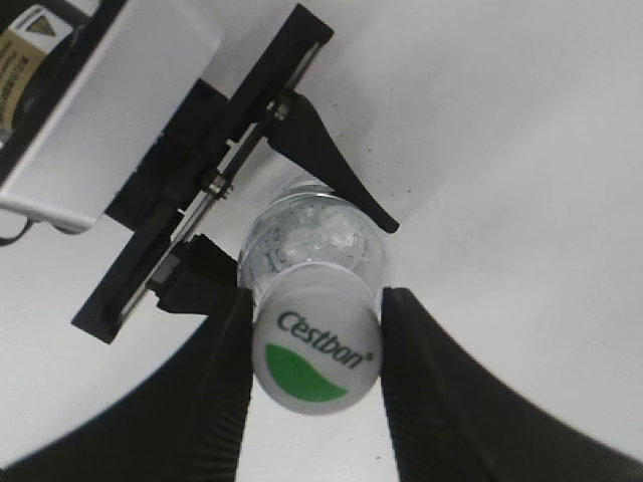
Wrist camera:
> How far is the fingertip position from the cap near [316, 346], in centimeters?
1.0 centimeters.
